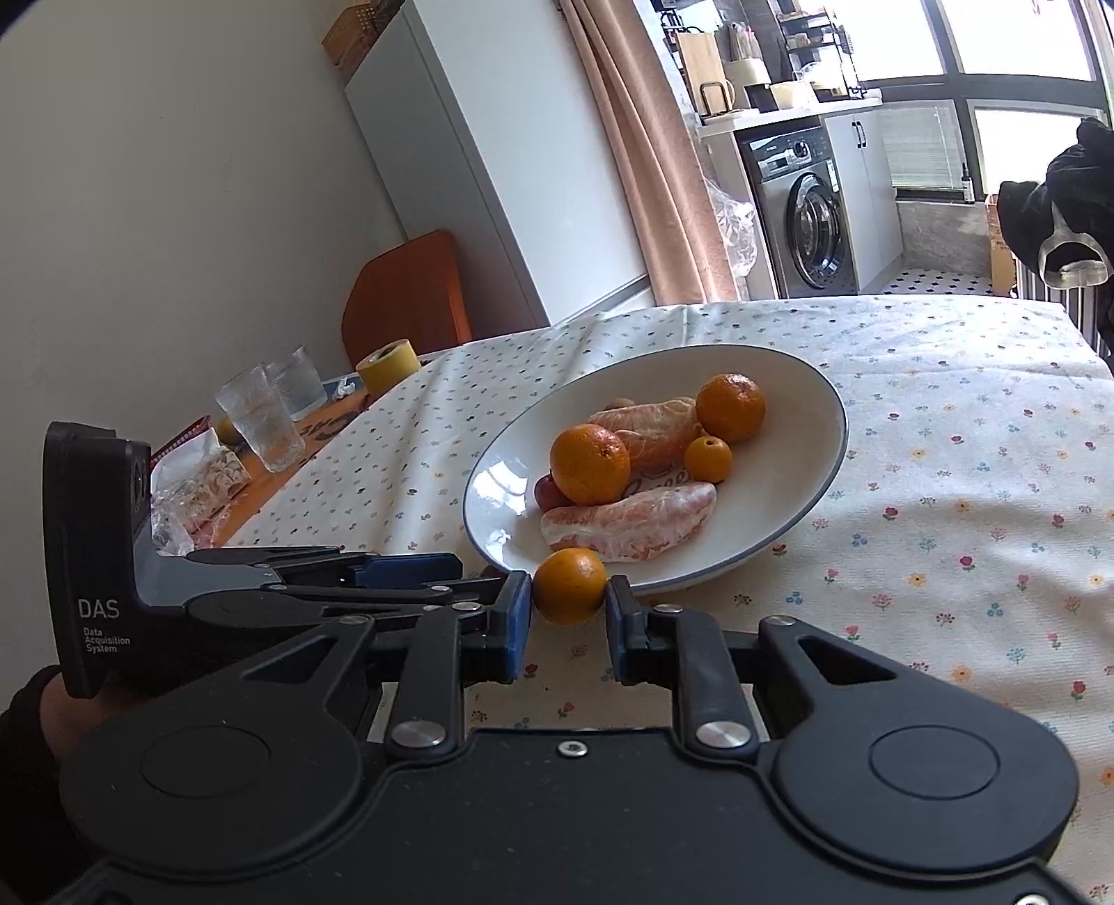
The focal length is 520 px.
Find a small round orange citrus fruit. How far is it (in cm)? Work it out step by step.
Position in the image: (590, 460)
Edge pixels: (551, 468), (629, 461)
Size in pixels = sqrt((629 - 551)^2 + (468 - 461)^2) = 78 px
Physical size ≈ 4.1 cm
Distance from the camera = focal length * physical size / size in pixels = 520 * 4.1 / 78 = 27.3 cm
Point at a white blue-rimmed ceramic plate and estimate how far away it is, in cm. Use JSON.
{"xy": [783, 469], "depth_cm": 24.8}
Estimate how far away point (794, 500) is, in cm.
21.3
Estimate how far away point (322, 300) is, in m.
1.288
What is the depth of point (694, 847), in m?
0.039
